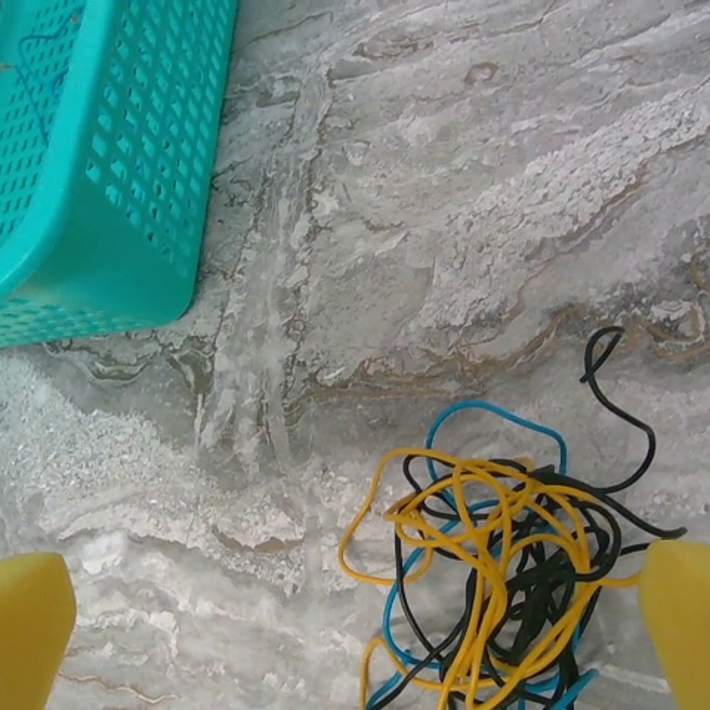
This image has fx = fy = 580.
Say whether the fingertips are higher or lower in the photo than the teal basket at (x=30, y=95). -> In the photo, the fingertips appear lower than the teal basket at (x=30, y=95).
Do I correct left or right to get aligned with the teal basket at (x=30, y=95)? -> The answer is left.
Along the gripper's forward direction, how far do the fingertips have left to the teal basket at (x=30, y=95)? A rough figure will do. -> Around 34 cm forward.
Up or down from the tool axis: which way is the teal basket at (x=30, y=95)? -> Go up.
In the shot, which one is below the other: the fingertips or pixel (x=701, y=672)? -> In the shot, pixel (x=701, y=672) is below the fingertips.
